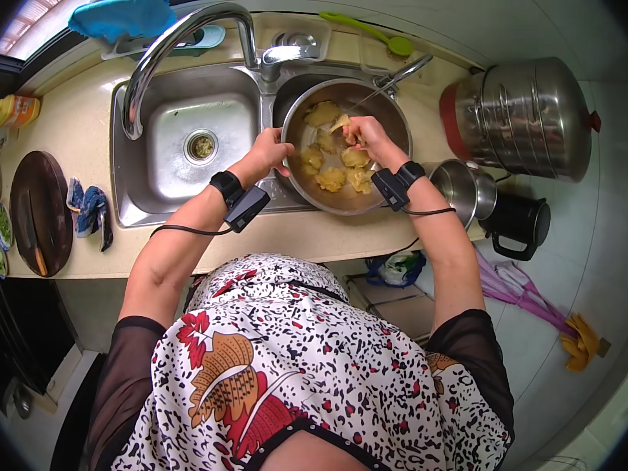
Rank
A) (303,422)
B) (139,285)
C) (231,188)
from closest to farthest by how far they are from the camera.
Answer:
(303,422)
(139,285)
(231,188)

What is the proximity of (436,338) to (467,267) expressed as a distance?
121 mm

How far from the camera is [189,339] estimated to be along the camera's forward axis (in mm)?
187

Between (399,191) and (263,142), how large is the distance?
9.48 inches

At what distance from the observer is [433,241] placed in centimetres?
36.1

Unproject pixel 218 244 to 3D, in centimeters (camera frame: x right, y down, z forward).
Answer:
(-22.0, 2.1, 52.8)

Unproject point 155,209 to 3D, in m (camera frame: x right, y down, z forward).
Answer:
(-0.440, -0.072, 0.563)

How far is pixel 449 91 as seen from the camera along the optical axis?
0.51m

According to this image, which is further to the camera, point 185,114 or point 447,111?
point 185,114

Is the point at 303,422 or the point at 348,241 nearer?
the point at 303,422

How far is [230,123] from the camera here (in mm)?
628

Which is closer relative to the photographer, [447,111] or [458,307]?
[458,307]

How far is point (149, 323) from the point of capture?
0.662 feet

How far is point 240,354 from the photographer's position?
0.619ft

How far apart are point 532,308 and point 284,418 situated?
0.94 m

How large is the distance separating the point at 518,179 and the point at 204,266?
1.08m

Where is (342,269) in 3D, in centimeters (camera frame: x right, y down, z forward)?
(18.7, 22.2, 156.4)

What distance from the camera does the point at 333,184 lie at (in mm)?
529

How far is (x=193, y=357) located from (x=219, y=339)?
0.03 metres

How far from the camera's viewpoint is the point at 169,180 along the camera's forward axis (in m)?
0.63

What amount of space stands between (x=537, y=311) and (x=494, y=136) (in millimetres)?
677

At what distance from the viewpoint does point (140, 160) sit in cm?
52.5

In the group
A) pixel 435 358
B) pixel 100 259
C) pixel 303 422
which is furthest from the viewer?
pixel 100 259
